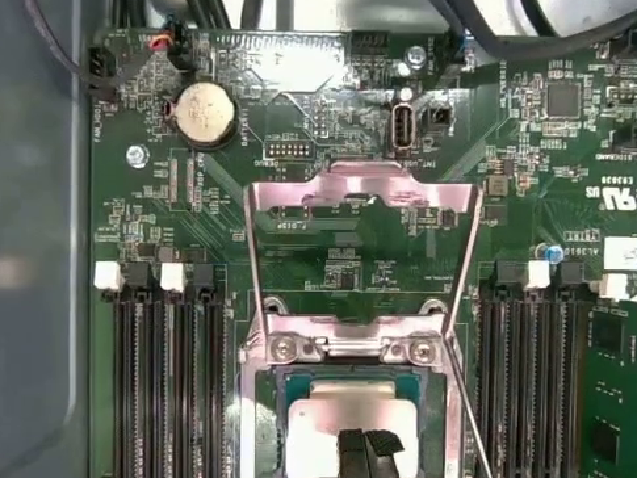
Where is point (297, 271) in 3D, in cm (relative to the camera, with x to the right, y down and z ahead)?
(-0.7, 1.1, 17.9)

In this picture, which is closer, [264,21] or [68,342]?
[68,342]

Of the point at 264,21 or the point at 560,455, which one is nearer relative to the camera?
the point at 560,455

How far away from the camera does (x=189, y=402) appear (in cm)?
17.7

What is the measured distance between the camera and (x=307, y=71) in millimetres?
180

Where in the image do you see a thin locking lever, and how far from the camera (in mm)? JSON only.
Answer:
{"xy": [473, 422], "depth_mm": 176}

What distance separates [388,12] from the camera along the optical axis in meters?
0.193

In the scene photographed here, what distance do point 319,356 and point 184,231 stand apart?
0.205 ft

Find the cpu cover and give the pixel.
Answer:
(363, 189)

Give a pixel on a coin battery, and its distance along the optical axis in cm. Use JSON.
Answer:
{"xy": [202, 112], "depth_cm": 17.4}

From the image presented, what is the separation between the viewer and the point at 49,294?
159mm

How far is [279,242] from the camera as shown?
179 mm

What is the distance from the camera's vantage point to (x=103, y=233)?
0.180 metres

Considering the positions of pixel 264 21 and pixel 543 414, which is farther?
pixel 264 21

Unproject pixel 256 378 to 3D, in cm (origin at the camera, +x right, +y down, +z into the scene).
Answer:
(-2.1, 4.8, 17.6)

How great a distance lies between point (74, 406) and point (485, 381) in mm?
138

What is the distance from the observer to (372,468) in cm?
12.6

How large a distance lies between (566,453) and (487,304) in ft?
0.190

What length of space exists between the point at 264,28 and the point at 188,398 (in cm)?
13.6

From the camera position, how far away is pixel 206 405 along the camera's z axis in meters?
0.177
